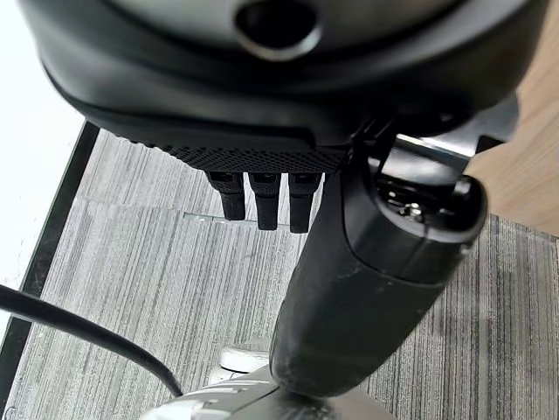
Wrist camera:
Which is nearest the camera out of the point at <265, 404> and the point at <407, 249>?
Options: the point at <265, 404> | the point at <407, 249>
the point at <407, 249>
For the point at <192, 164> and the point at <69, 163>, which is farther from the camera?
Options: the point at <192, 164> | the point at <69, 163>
the point at <69, 163>
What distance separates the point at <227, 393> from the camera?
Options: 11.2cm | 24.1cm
11.2cm
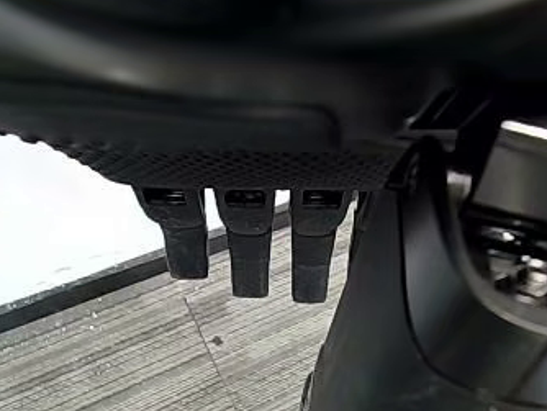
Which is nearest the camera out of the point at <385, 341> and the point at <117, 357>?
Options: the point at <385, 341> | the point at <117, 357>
the point at <385, 341>
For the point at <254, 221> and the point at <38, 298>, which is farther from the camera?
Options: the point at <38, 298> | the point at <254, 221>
the point at <38, 298>
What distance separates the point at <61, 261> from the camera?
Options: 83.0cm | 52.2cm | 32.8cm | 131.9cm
52.2cm
